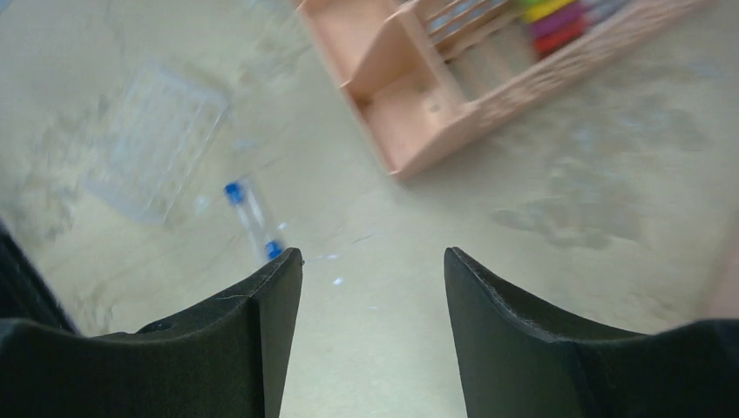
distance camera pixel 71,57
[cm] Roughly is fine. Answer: Its depth is about 39 cm.
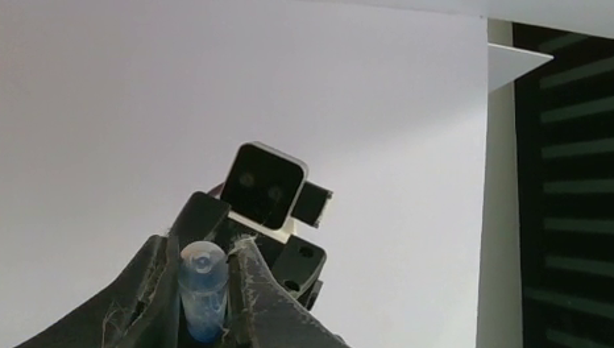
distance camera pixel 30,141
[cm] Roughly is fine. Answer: Its depth is about 77 cm.
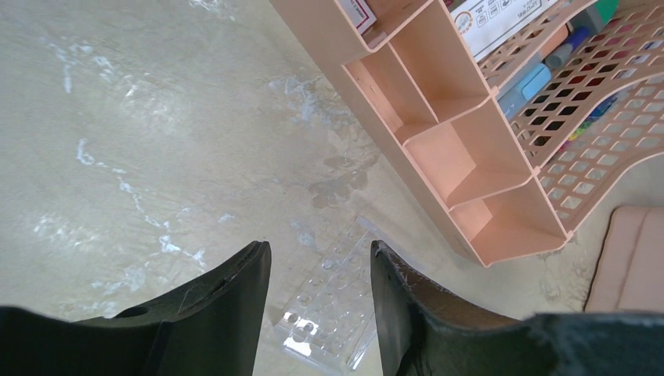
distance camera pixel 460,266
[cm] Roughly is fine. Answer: Its depth is about 38 cm.
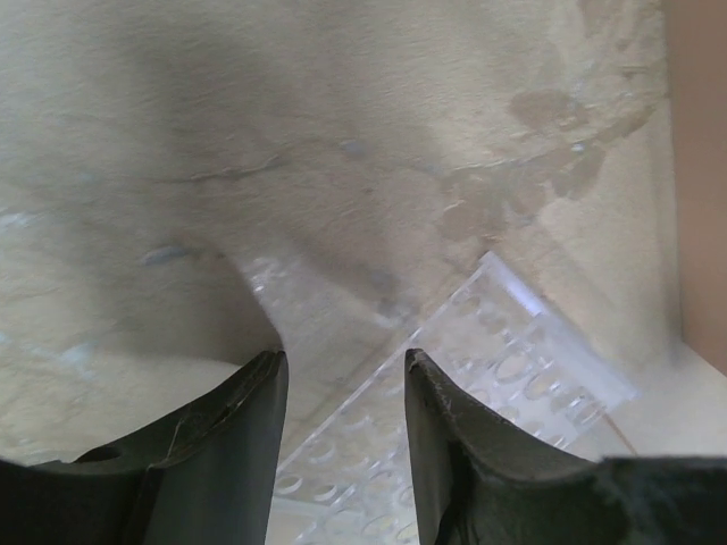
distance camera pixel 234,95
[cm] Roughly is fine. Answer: Its depth is about 10 cm.
